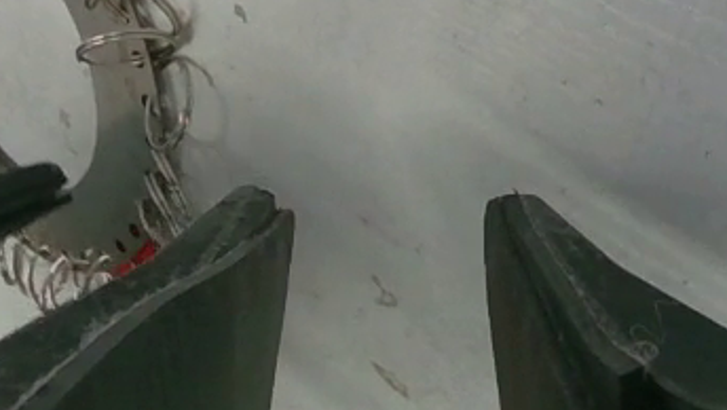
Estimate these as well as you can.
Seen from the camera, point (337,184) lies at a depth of 0.204 m.
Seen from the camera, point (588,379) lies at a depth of 0.078 m.
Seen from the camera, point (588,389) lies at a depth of 0.078 m.
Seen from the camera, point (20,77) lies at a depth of 0.274 m.
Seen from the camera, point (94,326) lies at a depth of 0.090 m.
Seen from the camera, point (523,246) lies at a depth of 0.115 m.
